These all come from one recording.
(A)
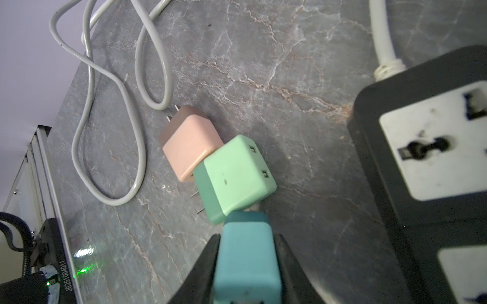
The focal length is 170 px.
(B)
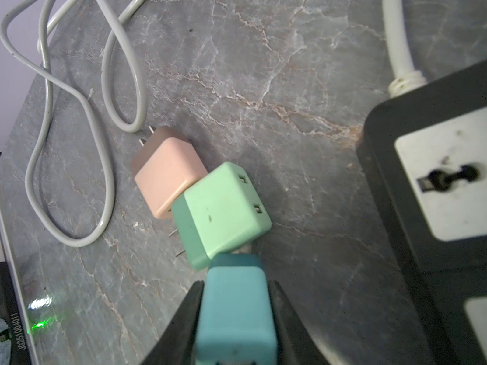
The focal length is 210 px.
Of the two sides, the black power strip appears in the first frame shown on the right.
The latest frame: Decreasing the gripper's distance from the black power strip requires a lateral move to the right.
